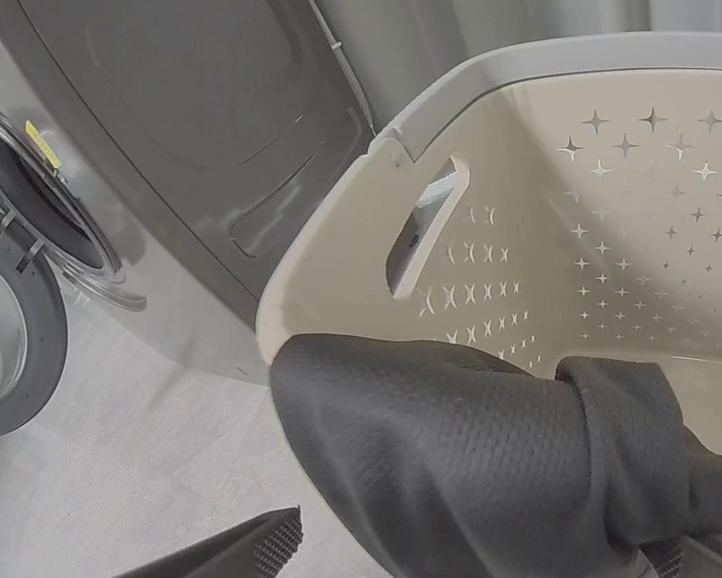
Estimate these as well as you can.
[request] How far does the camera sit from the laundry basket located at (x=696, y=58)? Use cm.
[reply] Roughly 14.1 centimetres.
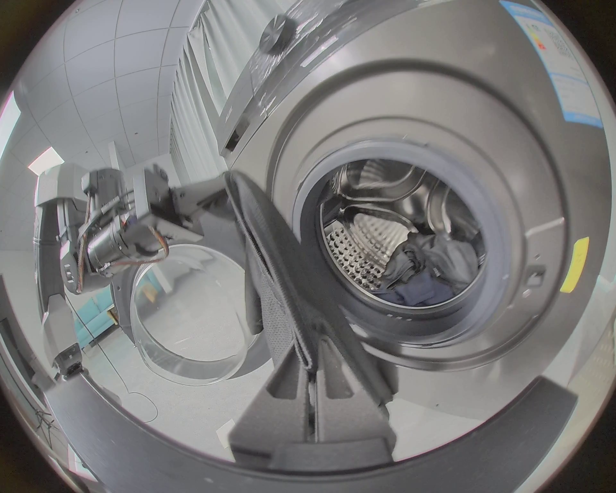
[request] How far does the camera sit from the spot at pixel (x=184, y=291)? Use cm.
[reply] Roughly 28.9 centimetres.
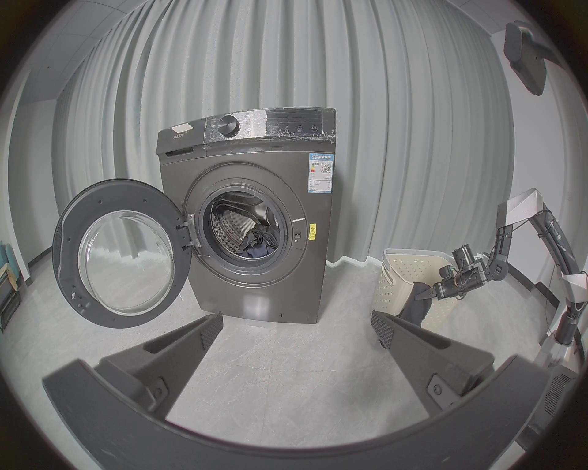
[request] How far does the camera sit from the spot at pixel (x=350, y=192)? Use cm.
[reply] Roughly 100.7 centimetres.
